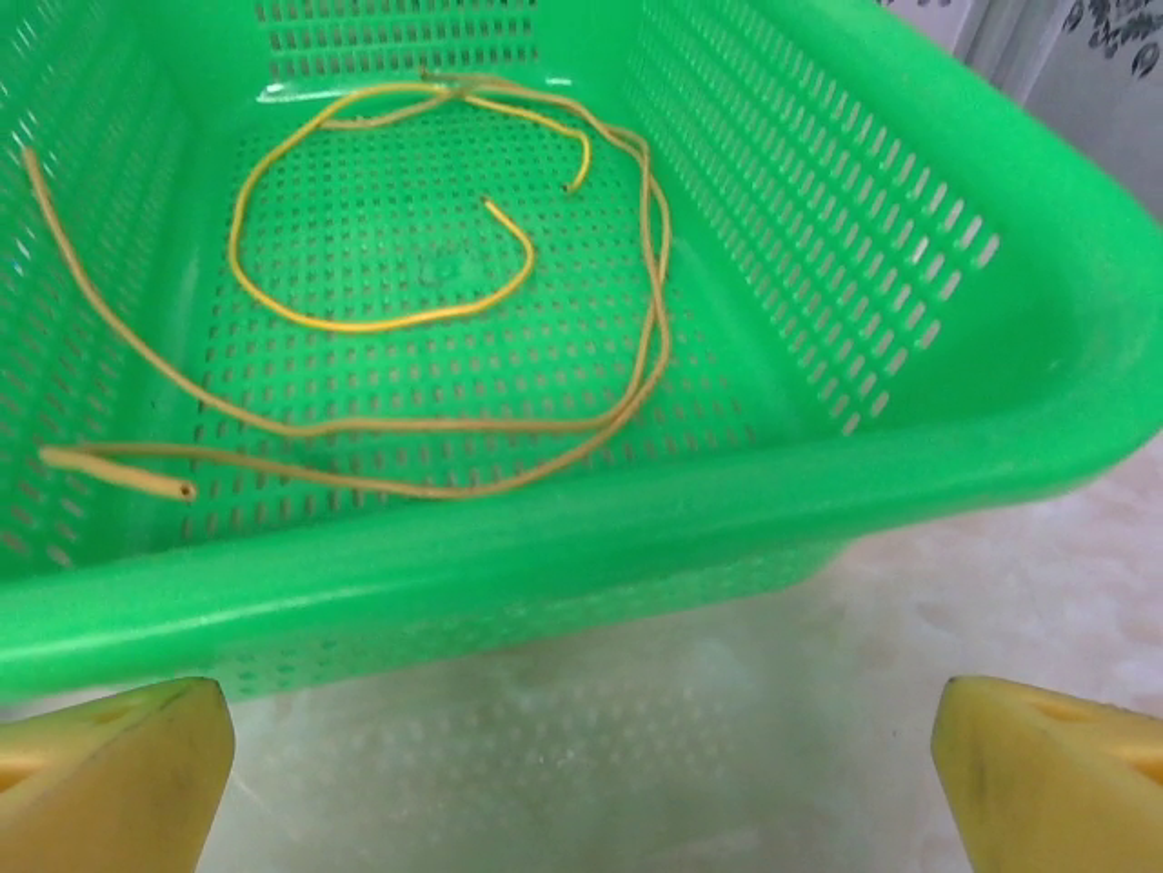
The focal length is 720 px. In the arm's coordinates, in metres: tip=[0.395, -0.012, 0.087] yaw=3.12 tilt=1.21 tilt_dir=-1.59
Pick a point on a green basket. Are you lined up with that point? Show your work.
Green basket: pixel (914, 291)
Where the gripper would land, going straight down: (579, 860)
Error right in the image ≈ 0.084 m
Error up in the image ≈ 0.113 m
Image right, in the arm's axes = (cos(yaw), sin(yaw)) = (cos(3.12), sin(3.12)) = (-1.000, 0.022)
Image up, in the arm's axes = (-sin(yaw), cos(yaw)) = (-0.022, -1.000)
Move = error right × image right + error up × image up = 0.084 × (-1.000, 0.022) + 0.113 × (-0.022, -1.000) = (-0.086, -0.111) m
Target = tip + move = (0.395, -0.012) + (-0.086, -0.111) = (0.309, -0.123) m
Distance to move = √((-0.086)² + (-0.111)²) = 0.140 m
Lined up (within 0.02 m)? 0.140 ≥ 0.02, so no
